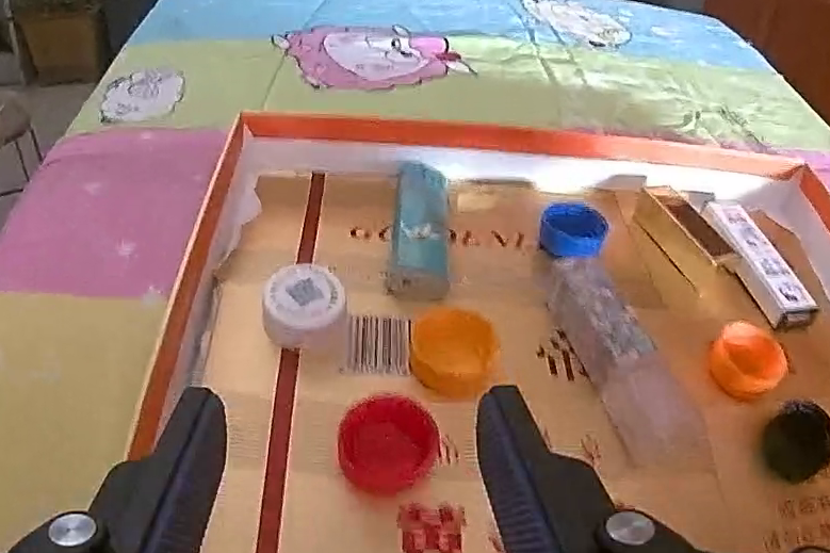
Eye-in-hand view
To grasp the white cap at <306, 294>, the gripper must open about 2.8 cm.
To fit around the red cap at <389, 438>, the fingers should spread 3.0 cm.
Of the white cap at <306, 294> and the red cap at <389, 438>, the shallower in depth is the red cap.
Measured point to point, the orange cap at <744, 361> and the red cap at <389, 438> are 13.7 cm apart.
